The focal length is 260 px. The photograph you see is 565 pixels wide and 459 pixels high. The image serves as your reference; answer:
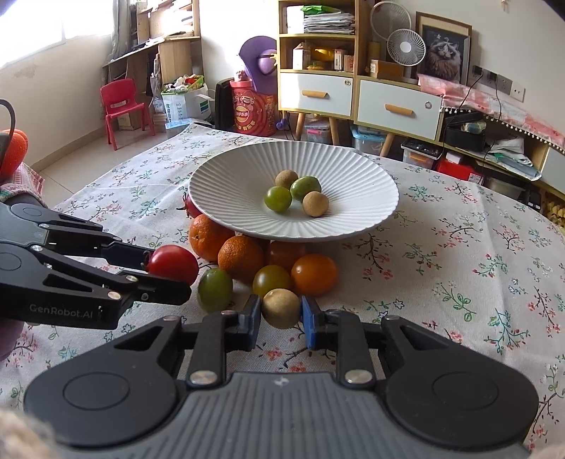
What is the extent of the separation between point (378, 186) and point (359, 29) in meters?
1.005

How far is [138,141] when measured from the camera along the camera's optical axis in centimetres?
160.0

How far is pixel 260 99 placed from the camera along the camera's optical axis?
1285 mm

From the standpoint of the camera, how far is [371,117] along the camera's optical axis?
1014mm

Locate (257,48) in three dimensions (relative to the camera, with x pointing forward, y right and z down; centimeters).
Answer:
(109.6, -11.7, -99.0)

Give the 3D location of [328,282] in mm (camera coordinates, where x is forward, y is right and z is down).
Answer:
(184, 34, 31)

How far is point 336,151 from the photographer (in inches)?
12.71

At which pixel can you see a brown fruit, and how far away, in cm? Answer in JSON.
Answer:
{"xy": [281, 307], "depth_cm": 13.1}

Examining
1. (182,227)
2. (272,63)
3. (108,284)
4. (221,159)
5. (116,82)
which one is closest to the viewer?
(108,284)

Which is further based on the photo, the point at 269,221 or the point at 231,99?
the point at 231,99

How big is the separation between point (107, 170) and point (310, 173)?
1.450 metres

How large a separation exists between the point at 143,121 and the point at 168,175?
1914mm

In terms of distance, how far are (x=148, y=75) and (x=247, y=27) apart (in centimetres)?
77.5

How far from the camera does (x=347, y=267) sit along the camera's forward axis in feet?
0.712

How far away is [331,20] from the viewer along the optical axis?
0.803 meters

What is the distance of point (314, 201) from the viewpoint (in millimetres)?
250

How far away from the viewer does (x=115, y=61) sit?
151.6 cm

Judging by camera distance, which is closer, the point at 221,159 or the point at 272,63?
the point at 221,159
